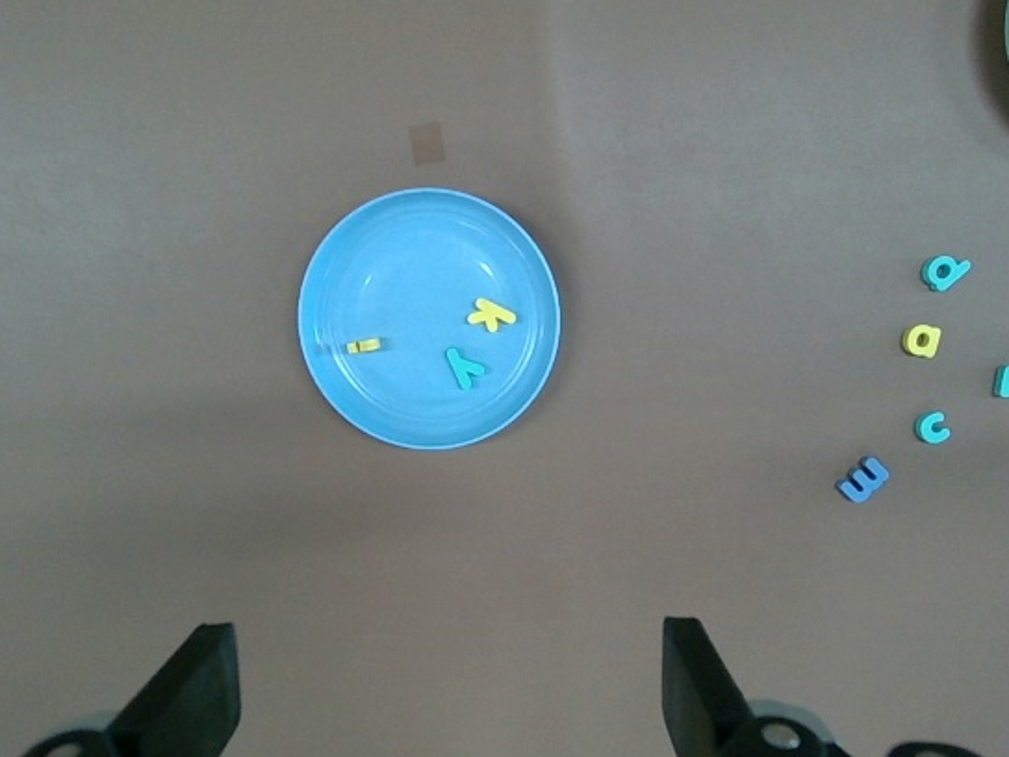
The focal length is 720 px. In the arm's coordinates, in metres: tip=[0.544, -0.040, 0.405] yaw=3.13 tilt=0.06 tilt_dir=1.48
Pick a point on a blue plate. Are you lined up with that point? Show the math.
Blue plate: pixel (425, 377)
Where the gripper would land: (489, 365)
Offset right in the picture ~ -0.050 m
Offset up in the picture ~ -0.009 m
Picture right, in the arm's axes = (cos(yaw), sin(yaw)) = (cos(3.13), sin(3.13)) = (-1.000, 0.012)
Picture up, in the arm's axes = (-sin(yaw), cos(yaw)) = (-0.012, -1.000)
Move = offset right * picture right + offset up * picture up = -0.050 * (-1.000, 0.012) + (-0.009) * (-0.012, -1.000) = (0.050, 0.008) m
Target = tip + move = (0.544, -0.040) + (0.050, 0.008) = (0.594, -0.032) m
Length of the move = sqrt(0.050**2 + 0.008**2) = 0.051 m
Lined up (within 0.02 m)? 0.051 >= 0.02, so no
